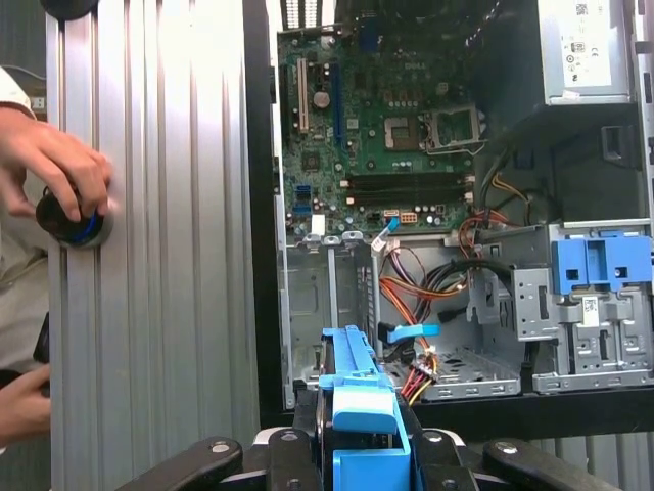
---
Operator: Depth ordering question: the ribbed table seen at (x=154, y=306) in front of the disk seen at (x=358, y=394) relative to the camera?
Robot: No.
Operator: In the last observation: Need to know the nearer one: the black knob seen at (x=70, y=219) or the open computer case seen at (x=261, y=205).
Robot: open computer case
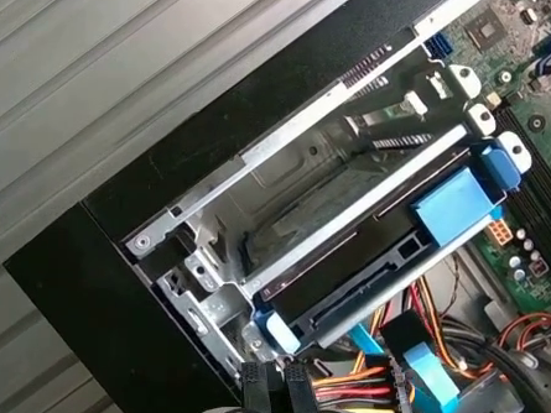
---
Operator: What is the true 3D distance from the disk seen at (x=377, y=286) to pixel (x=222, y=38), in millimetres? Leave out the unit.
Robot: 212
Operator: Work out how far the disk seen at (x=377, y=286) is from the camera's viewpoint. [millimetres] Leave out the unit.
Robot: 201
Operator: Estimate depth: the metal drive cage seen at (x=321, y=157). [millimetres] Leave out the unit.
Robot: 342
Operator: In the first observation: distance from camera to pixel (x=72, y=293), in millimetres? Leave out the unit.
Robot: 478
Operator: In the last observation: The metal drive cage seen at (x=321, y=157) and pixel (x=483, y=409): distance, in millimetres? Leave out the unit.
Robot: 189
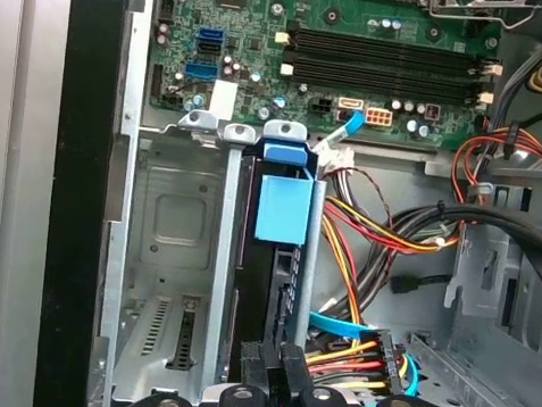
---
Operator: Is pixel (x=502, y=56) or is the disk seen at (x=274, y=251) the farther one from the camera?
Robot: pixel (x=502, y=56)
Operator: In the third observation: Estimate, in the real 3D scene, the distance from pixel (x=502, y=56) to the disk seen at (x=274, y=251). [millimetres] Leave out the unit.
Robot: 266
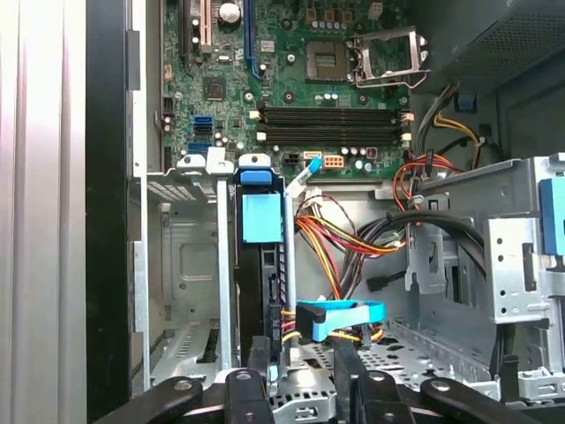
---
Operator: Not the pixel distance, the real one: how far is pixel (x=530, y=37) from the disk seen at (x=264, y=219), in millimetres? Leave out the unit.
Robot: 260
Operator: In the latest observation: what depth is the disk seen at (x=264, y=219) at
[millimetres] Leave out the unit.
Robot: 191
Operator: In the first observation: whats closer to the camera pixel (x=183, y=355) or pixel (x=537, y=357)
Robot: pixel (x=537, y=357)
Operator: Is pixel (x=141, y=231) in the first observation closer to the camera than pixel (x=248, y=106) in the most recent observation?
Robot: No.
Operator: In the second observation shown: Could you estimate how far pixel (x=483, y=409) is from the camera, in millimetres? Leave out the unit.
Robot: 310
